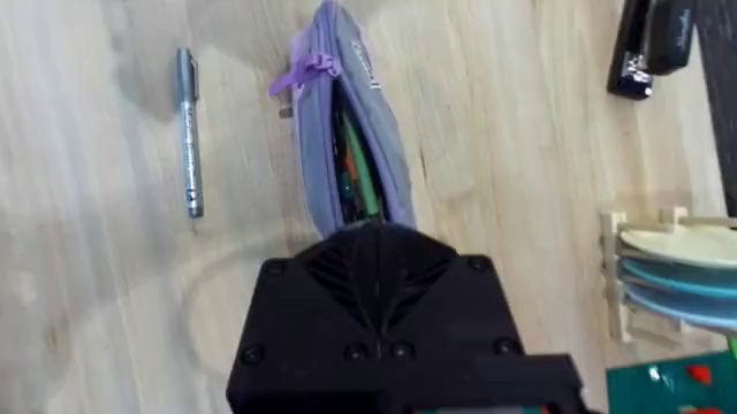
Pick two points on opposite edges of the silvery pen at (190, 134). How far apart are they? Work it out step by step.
Actual span ≈ 14.3 cm
Endpoints: (185, 48), (195, 218)
Apparent span = √((195 − 185)² + (218 − 48)²) = 170 px
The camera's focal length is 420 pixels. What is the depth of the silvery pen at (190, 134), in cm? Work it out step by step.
Depth = focal length × actual span / apparent span = 420 × 14.3 / 170 = 35.3 cm
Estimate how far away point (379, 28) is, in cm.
38.8
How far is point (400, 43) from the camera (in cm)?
39.0
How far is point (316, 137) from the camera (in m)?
0.30
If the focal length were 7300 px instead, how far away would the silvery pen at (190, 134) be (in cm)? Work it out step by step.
Depth = focal length × actual span / apparent span = 7300 × 14.3 / 170 = 614.1 cm
